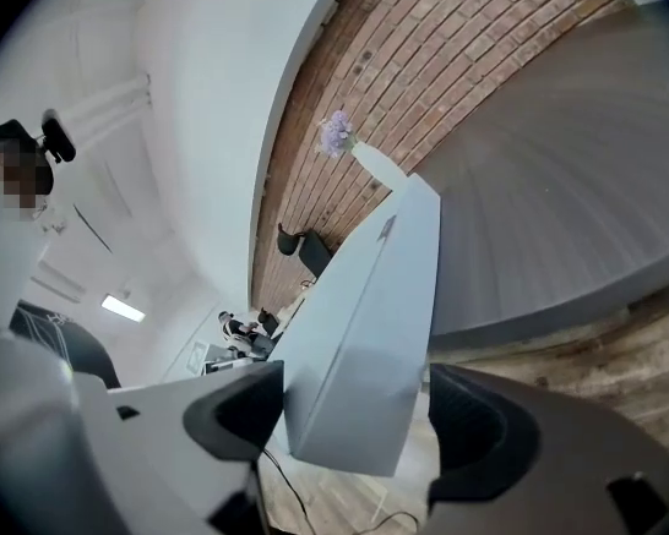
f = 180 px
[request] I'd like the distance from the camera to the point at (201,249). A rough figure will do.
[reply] 2.5 m
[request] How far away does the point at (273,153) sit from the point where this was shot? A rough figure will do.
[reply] 1.0 m
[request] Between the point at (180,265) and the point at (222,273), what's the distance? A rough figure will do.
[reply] 1.6 m
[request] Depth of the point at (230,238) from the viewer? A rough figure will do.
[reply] 1.8 m
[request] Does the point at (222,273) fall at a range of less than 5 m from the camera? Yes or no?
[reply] Yes
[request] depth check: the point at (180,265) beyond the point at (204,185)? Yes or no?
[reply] Yes
